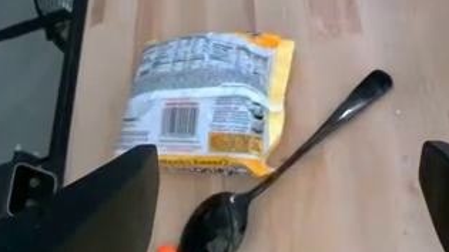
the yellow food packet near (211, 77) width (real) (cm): 12.0
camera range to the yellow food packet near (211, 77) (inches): 13.5
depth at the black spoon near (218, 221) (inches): 12.7
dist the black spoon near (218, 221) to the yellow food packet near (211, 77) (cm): 10.3
